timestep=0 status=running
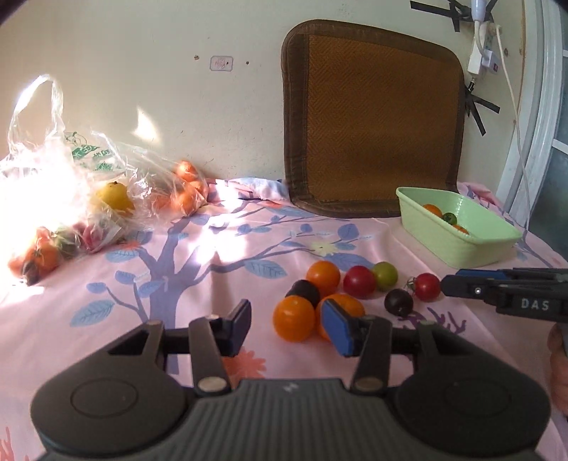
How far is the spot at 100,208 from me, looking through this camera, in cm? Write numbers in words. twenty-five centimetres
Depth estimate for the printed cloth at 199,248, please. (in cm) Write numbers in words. twenty-six centimetres
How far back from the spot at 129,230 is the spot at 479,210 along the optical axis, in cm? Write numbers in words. nine centimetres
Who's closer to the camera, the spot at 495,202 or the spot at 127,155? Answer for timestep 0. the spot at 127,155
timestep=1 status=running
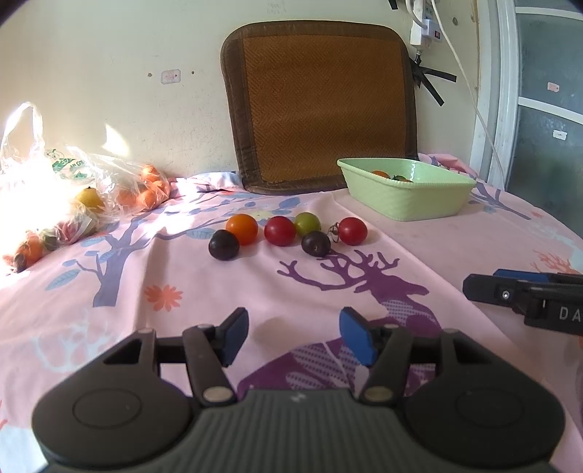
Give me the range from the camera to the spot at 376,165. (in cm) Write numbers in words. forty-two centimetres
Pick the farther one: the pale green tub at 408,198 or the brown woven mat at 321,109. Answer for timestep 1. the brown woven mat
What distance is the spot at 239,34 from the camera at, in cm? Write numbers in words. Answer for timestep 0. twenty-nine centimetres
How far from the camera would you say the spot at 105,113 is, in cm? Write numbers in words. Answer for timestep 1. thirty-four centimetres
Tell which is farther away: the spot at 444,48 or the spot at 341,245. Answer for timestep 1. the spot at 444,48
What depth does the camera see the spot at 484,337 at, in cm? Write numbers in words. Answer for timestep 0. eighteen centimetres
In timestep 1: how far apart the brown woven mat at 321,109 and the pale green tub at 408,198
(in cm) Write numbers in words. twenty-six centimetres
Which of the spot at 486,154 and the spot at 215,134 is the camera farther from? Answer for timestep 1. the spot at 486,154
